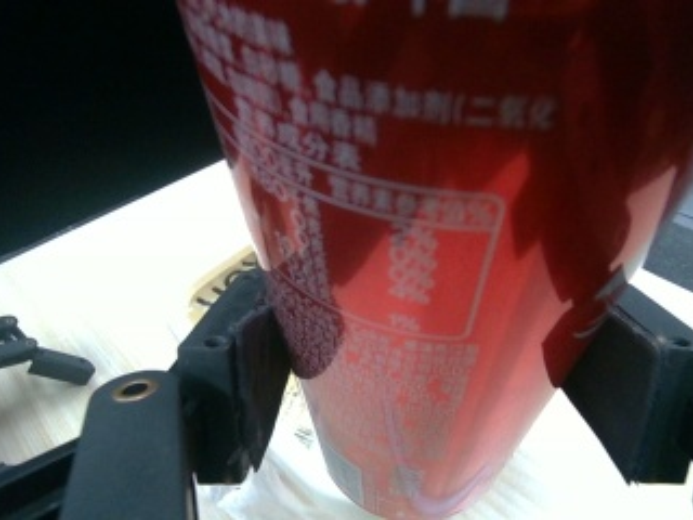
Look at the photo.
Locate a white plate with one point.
I can't find the white plate in this picture.
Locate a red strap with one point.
I can't see the red strap here.
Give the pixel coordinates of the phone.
There isn't a phone in this view.
